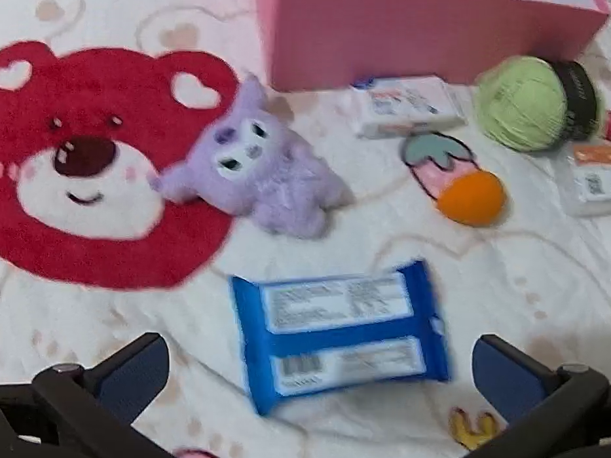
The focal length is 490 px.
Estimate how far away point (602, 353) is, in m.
0.324
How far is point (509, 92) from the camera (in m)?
0.353
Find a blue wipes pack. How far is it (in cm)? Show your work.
Pixel: (342, 335)
Endpoints: (241, 348), (443, 321)
Size in the image = √((443 - 241)² + (348 - 321)²) = 204 px
Actual size ≈ 12.9 cm
Distance = focal length · actual size / size in the image = 490 · 12.9 / 204 = 31.0 cm
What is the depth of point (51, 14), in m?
0.369
